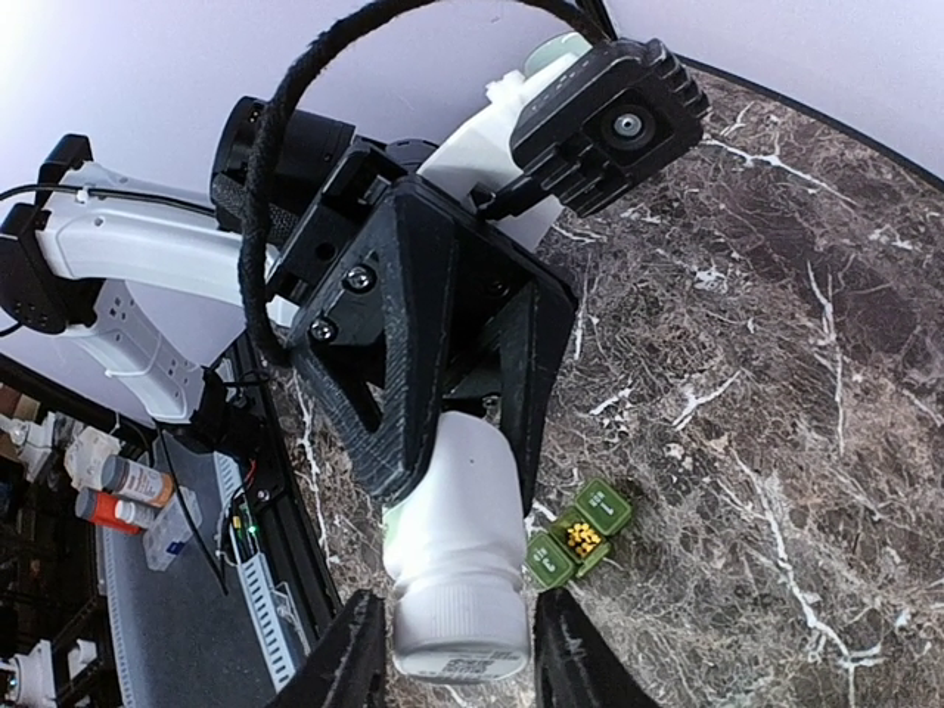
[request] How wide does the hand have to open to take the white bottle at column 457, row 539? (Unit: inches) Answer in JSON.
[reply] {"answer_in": 1.1}
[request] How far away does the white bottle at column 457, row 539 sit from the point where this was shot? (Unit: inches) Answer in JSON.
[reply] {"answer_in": 3.5}
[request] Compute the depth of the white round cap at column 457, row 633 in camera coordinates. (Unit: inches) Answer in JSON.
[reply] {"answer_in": 3.0}
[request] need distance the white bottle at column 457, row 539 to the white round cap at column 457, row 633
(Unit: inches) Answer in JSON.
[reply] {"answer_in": 0.7}
